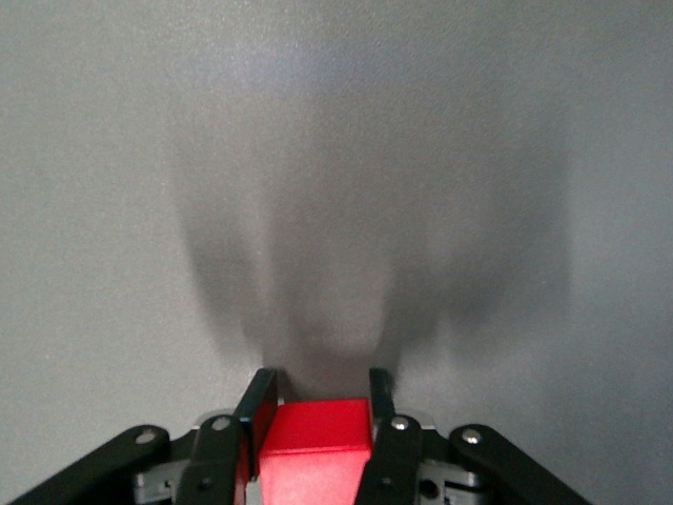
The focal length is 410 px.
What is the depth value of the point at (16, 354)? Roughly is fine.
Answer:
0.16 meters
What is the depth value of the red cube at (313, 441)? Roughly is fine.
Answer:
0.13 meters
What is the depth value of the point at (596, 85)? Roughly is fine.
Answer:
0.14 meters
What is the depth value of the point at (465, 275)? Roughly is fine.
Answer:
0.15 meters
